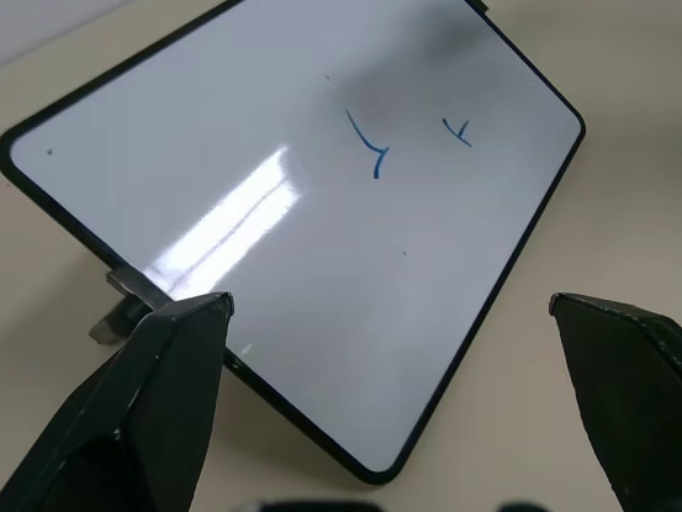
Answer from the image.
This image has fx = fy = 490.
Operator: Which lies at a shorter distance from the camera: the point at column 360, row 464 or the point at column 629, row 325?
Robot: The point at column 629, row 325.
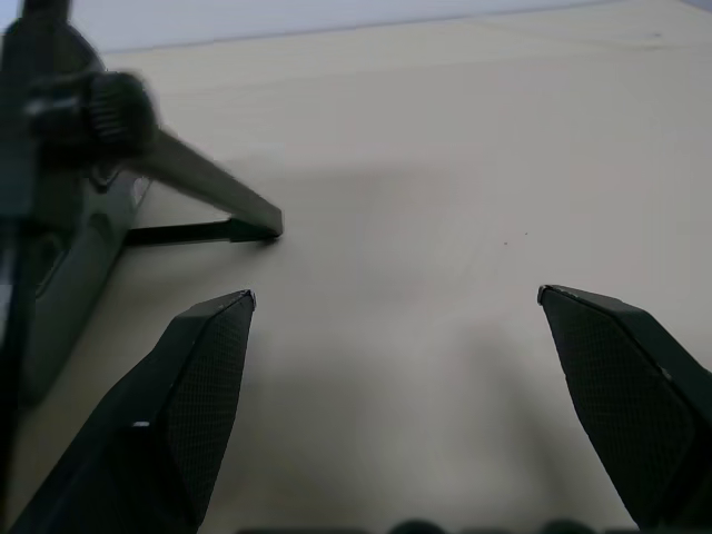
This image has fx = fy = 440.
Operator: Which lies at a shorter distance from the camera: the point at column 421, row 411 or the point at column 485, row 245?
Robot: The point at column 421, row 411.
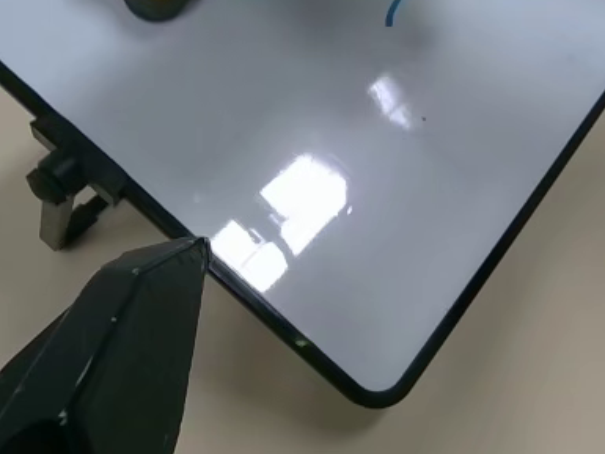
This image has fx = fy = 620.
Operator: Which lies at a shorter distance from the camera: the point at column 505, row 87 or the point at column 142, row 354?
Robot: The point at column 142, row 354.
